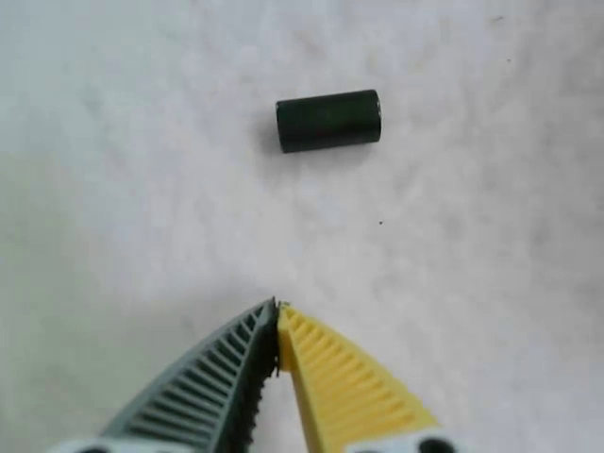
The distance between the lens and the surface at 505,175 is 14.6 cm.
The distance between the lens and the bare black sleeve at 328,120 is 14.1 cm.
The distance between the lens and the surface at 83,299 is 14.7 cm.
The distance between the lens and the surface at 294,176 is 15.1 cm.
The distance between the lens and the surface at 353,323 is 14.0 cm.
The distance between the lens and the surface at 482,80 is 15.3 cm.
